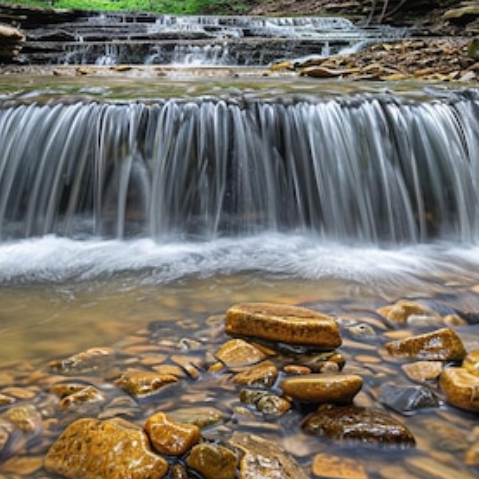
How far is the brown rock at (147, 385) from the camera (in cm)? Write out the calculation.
Opposite edges: (114, 382), (179, 382)
True size ≈ 25.8 cm
Size in the image = 179 − 114 = 65 px
Focal length ≈ 570 px
Depth = focal length × true size / size in the image = 570 × 25.8 / 65 = 226.2 cm
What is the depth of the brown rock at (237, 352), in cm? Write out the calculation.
Opposite edges: (215, 359), (260, 348)
True size ≈ 20.5 cm
Size in the image = √((260 − 215)² + (359 − 348)²) = 46 px
Depth = focal length × true size / size in the image = 570 × 20.5 / 46 = 254.0 cm
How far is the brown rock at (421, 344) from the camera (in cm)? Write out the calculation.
Opposite edges: (385, 346), (464, 346)
True size ≈ 35.4 cm
Size in the image = 464 − 385 = 79 px
Depth = focal length × true size / size in the image = 570 × 35.4 / 79 = 255.4 cm
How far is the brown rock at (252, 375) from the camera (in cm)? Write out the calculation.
Opposite edges: (232, 382), (278, 368)
True size ≈ 19.3 cm
Size in the image = √((278 − 232)² + (382 − 368)²) = 48 px
Depth = focal length × true size / size in the image = 570 × 19.3 / 48 = 229.2 cm
